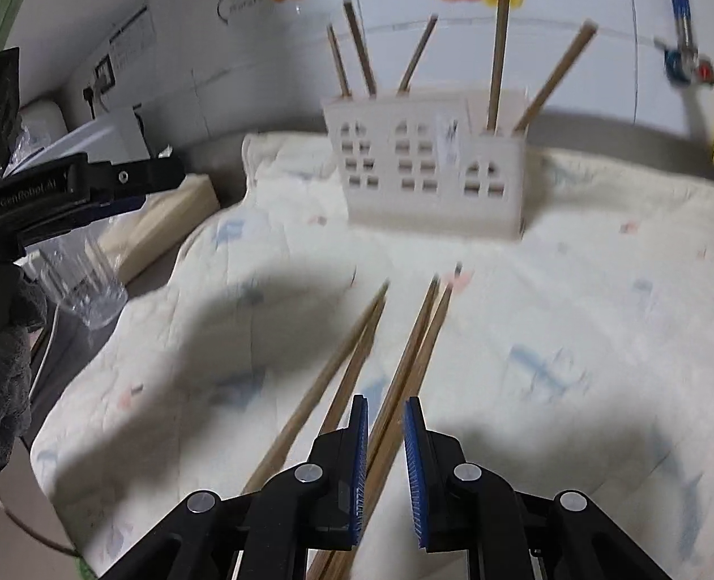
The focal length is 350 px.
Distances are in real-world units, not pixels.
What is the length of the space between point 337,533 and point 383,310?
212 mm

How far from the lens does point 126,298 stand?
1.293 ft

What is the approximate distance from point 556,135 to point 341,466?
0.40 metres

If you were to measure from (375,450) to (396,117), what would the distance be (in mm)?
263

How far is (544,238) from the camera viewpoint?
30.7 centimetres

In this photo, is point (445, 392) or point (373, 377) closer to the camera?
point (445, 392)

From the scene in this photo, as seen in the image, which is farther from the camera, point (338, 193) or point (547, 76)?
point (338, 193)

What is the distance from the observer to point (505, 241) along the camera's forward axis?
31.1 centimetres

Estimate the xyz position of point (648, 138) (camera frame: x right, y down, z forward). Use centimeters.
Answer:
(32.1, -18.3, 26.2)

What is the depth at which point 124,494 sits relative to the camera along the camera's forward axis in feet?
0.56

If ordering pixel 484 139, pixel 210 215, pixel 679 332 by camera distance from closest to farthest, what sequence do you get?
pixel 679 332 < pixel 484 139 < pixel 210 215

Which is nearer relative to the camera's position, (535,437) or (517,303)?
(535,437)

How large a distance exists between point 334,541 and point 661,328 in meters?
0.27

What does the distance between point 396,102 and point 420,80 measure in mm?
150

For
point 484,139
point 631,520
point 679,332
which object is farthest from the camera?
point 484,139

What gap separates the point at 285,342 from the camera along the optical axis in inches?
10.26

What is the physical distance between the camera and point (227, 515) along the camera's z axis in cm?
6.4

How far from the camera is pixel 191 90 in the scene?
1.661 ft

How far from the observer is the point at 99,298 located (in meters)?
0.38

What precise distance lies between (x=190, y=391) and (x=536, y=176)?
0.41 m

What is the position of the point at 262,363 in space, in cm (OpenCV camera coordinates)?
(-7.0, 5.4, 24.7)

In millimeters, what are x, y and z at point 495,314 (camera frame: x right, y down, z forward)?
(101, 17, 240)

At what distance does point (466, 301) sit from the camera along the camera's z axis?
0.842ft
